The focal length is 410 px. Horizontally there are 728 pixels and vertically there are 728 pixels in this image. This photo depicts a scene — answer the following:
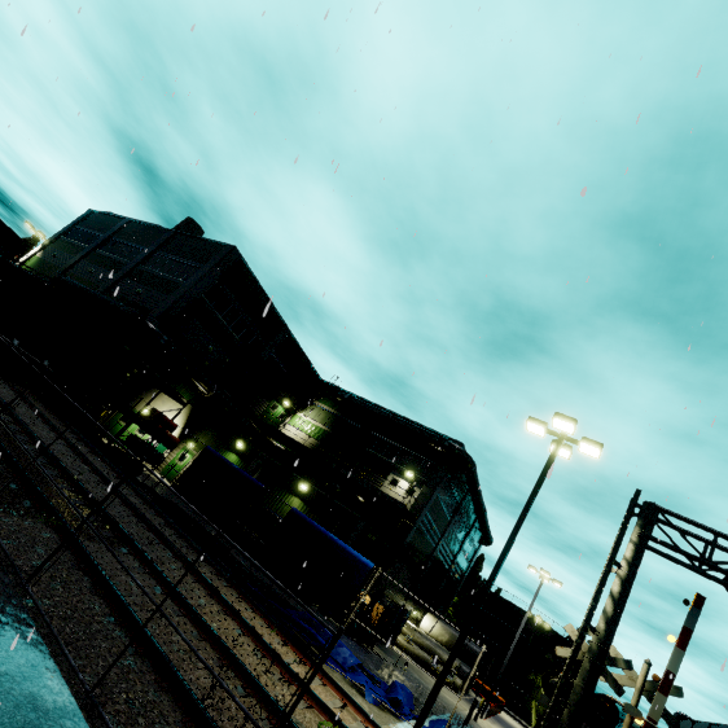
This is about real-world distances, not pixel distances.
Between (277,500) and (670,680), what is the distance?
807 inches

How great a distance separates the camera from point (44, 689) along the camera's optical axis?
4331 mm

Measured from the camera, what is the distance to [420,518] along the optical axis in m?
30.4

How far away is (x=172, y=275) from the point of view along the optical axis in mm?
31172

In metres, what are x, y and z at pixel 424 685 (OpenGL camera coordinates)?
(3.46, -18.33, -22.42)

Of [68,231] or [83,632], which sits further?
[68,231]

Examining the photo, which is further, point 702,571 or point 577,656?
point 702,571

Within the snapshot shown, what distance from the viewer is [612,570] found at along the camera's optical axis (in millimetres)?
11296

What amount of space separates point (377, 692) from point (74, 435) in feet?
54.6

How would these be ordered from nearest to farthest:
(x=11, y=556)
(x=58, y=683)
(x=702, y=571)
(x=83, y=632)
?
(x=58, y=683), (x=83, y=632), (x=11, y=556), (x=702, y=571)

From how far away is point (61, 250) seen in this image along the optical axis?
40408mm

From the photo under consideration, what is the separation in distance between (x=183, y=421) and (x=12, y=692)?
29199mm

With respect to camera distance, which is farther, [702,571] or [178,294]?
[178,294]

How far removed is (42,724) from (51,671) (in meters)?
0.83

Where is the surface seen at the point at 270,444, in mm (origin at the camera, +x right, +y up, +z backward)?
(-7939, -7129, -35619)

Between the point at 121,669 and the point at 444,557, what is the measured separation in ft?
129

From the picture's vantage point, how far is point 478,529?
43364 millimetres

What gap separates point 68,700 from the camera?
14.4ft

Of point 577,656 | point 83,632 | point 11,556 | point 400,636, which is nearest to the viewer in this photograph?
point 83,632

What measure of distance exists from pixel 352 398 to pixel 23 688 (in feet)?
109

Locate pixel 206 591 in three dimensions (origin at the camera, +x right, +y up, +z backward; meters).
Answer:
(-4.05, -5.95, -10.65)

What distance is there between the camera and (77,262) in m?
37.4

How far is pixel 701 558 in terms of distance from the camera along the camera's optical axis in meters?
10.2
